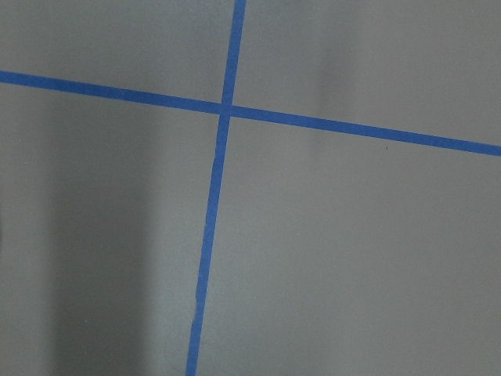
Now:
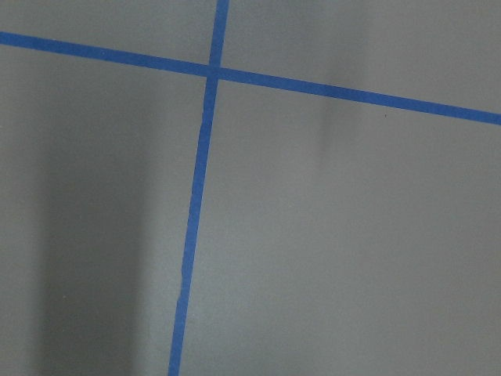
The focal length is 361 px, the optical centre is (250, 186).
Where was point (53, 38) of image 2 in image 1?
[76, 80]
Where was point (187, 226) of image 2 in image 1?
[201, 254]
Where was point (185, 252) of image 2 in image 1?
[199, 278]
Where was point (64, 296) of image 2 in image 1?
[86, 320]
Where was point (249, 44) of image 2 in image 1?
[259, 83]
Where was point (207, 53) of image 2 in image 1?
[219, 93]
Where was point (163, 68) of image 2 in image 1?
[178, 107]
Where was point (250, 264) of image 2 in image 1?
[260, 288]
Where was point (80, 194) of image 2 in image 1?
[101, 225]
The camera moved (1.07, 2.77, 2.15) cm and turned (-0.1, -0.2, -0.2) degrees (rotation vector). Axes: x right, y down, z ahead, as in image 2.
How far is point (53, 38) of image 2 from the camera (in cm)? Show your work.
In image 1: (76, 80)
Lens distortion: small
With the camera's turn undone = (76, 80) rotated by (0.1, 0.2, 0.2) degrees = (78, 79)
Parallax in y = 79 - 38 = 41 px
Pixels from centre = 79 - 186 = -107 px
Depth = (focal length * move down - pixels from centre * move ahead) / parallax = (361 * 2.77 - (-107) * 2.15) / 41 = (999.97 - (-230.05)) / 41 = 1230.02 / 41 = 30.0 cm
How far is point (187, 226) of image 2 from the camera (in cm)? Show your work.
In image 1: (201, 254)
Lens distortion: small
With the camera's turn undone = (201, 254) rotated by (0.1, 0.2, 0.2) degrees = (202, 253)
Parallax in y = 253 - 226 = 27 px
Pixels from centre = 253 - 186 = 67 px
Depth = (focal length * move down - pixels from centre * move ahead) / parallax = (361 * 2.77 - 67 * 2.15) / 27 = (999.97 - 144.05) / 27 = 855.92 / 27 = 31.7 cm
